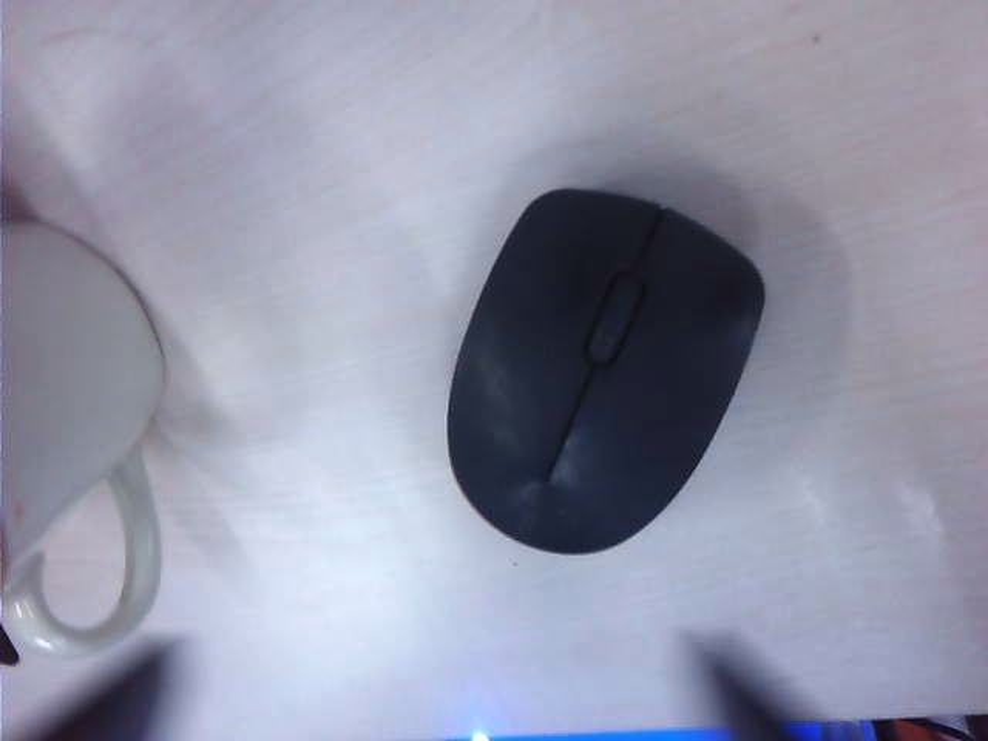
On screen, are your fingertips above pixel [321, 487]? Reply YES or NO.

NO.

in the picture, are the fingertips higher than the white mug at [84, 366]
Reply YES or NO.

NO.

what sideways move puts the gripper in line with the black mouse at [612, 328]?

Right: 3.1 centimeters.

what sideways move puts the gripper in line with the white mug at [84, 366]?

Left: 10.6 centimeters.

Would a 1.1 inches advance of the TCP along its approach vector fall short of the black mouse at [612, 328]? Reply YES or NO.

YES.

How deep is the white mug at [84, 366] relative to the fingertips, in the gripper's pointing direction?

9.8 centimeters.

